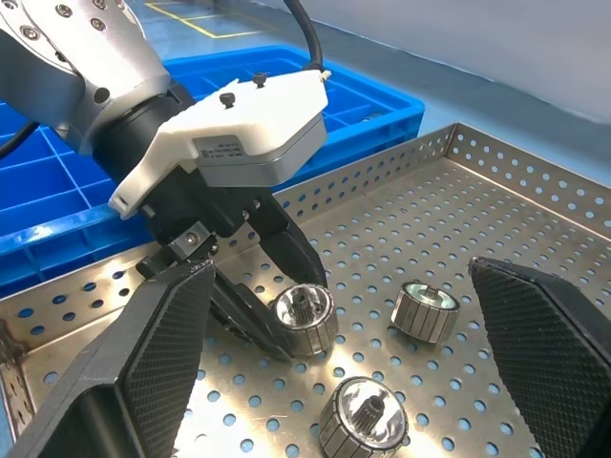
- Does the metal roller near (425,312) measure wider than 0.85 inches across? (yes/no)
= Yes
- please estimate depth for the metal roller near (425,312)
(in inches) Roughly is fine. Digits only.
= 8
